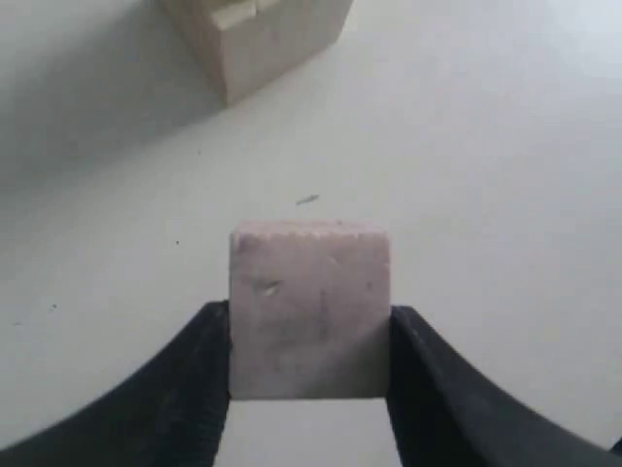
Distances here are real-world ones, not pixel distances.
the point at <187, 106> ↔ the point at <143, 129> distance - 3 cm
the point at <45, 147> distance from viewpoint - 26 cm
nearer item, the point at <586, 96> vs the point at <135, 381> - the point at <135, 381>
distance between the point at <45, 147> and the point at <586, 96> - 33 cm
